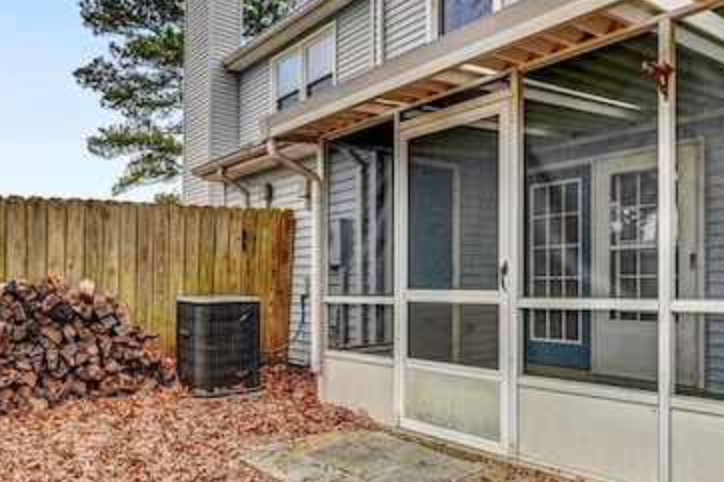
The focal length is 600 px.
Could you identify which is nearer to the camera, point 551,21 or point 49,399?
point 551,21

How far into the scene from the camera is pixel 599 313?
354 centimetres

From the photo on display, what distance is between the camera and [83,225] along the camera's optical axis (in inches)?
260

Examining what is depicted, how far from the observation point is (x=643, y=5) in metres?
3.19

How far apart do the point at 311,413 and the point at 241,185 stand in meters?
5.25

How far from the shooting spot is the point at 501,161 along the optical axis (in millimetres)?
4151

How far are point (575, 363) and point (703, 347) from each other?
74cm

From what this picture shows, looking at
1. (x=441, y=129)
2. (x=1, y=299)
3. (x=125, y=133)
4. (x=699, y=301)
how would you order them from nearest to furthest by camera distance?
(x=699, y=301)
(x=441, y=129)
(x=1, y=299)
(x=125, y=133)

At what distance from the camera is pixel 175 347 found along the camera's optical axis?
7147mm

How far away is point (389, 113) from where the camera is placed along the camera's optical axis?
16.3 feet

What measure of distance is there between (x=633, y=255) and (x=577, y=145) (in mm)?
797

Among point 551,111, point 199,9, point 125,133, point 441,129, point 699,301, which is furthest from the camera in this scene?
point 125,133

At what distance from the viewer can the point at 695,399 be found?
304cm

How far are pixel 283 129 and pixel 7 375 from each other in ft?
10.8

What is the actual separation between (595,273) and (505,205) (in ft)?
2.59

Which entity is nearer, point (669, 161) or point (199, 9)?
point (669, 161)

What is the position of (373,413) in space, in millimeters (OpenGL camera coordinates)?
(96, -1482, -5072)

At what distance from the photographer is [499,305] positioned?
4067 millimetres

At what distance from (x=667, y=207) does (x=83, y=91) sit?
15.4 metres

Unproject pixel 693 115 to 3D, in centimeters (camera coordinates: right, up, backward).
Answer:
(178, 67, -327)

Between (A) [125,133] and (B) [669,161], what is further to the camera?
(A) [125,133]

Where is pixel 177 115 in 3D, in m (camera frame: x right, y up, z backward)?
(-4.69, 3.16, -15.61)

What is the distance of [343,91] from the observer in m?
4.90
